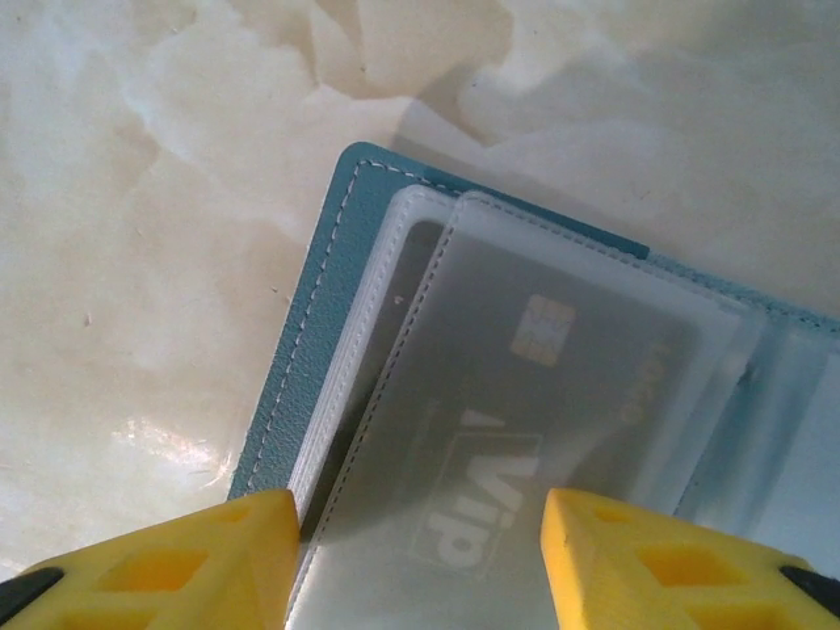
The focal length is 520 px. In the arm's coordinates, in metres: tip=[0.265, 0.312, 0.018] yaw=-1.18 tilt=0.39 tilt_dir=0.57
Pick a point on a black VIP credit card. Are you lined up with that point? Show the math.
Black VIP credit card: pixel (523, 423)
Spot straight below the gripper: (423, 515)
Offset right in the picture ≈ 0.017 m
Offset up in the picture ≈ 0.018 m
Picture right, in the arm's axes = (cos(yaw), sin(yaw)) = (cos(-1.18), sin(-1.18)) = (0.381, -0.925)
Picture up, in the arm's axes = (-sin(yaw), cos(yaw)) = (0.925, 0.381)
Move = offset right * picture right + offset up * picture up = 0.017 * (0.381, -0.925) + 0.018 * (0.925, 0.381) = (0.023, -0.009) m
Goal = tip + move = (0.265, 0.312) + (0.023, -0.009) = (0.288, 0.303) m
Length of the move = sqrt(0.023^2 + (-0.009)^2) = 0.025 m
Lined up (within 0.02 m)? 0.025 >= 0.02, so no
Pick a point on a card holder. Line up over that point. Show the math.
Card holder: pixel (305, 352)
Spot straight below the gripper: (423, 515)
Offset right in the picture ≈ -0.023 m
Offset up in the picture ≈ 0.029 m
Picture right, in the arm's axes = (cos(yaw), sin(yaw)) = (cos(-1.18), sin(-1.18)) = (0.381, -0.925)
Picture up, in the arm's axes = (-sin(yaw), cos(yaw)) = (0.925, 0.381)
Move = offset right * picture right + offset up * picture up = -0.023 * (0.381, -0.925) + 0.029 * (0.925, 0.381) = (0.018, 0.032) m
Goal = tip + move = (0.265, 0.312) + (0.018, 0.032) = (0.283, 0.344) m
Length of the move = sqrt(0.018^2 + 0.032^2) = 0.037 m
Lined up already (within 0.02 m)? 0.037 >= 0.02, so no
